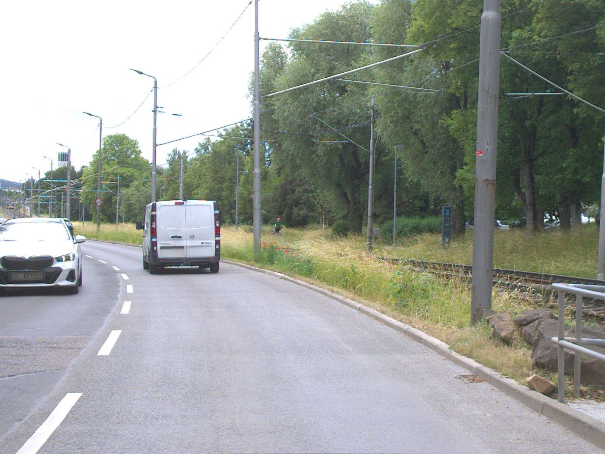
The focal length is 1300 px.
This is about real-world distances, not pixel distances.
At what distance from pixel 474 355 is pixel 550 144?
4903cm

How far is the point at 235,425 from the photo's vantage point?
31.0 feet

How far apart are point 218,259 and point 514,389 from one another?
75.8ft

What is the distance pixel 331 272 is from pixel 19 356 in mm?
15175

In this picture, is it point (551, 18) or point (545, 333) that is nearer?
point (545, 333)

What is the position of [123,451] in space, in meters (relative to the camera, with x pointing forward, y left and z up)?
(8.47, 1.17, -1.45)

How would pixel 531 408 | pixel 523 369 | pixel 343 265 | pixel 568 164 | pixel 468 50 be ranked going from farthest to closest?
pixel 468 50, pixel 568 164, pixel 343 265, pixel 523 369, pixel 531 408

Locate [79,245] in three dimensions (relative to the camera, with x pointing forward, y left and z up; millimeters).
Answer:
(26391, 4533, -372)

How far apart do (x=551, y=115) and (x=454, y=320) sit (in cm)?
4336

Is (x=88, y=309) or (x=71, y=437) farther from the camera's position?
(x=88, y=309)

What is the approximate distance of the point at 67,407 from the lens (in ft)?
33.1

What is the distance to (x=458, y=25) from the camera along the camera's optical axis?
58196mm

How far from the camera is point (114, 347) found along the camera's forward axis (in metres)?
14.7

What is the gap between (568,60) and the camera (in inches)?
2190

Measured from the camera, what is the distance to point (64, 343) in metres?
15.5

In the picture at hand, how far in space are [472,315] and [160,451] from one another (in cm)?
881

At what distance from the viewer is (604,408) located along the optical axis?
10.2 metres

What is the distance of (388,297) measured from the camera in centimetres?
2192

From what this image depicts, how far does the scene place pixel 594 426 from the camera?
8.73m

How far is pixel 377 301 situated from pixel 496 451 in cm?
1411

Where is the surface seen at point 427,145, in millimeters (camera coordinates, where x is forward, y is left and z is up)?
(75167, -7254, 4692)

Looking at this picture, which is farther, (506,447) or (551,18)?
(551,18)

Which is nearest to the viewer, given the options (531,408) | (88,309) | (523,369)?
(531,408)
